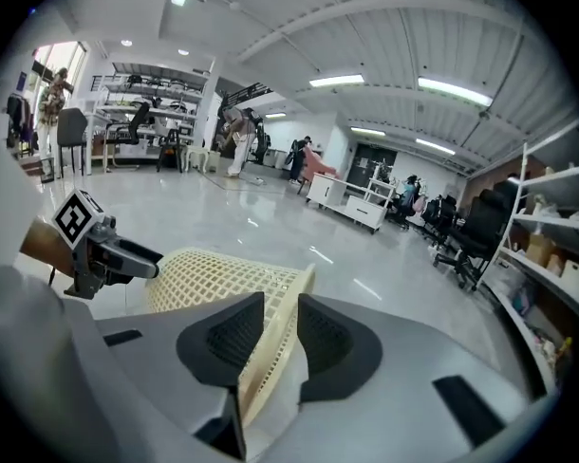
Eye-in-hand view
The point at (176, 208) is at a depth of 30.1 inches.
The depth gap between the point at (282, 241) and the farther point at (369, 209) is 25.6 inches.
Seen from the camera, the point at (276, 156) lies at a depth of 209.5 inches.
Along the camera's viewing axis, the point at (332, 286) is 22.6 inches out.
The point at (409, 257) is at a depth of 47.1 inches.
In camera coordinates, the point at (325, 175) has a depth of 68.7 inches.
Measured point to point, the point at (276, 156) and the point at (369, 209) are 195.3 inches apart.
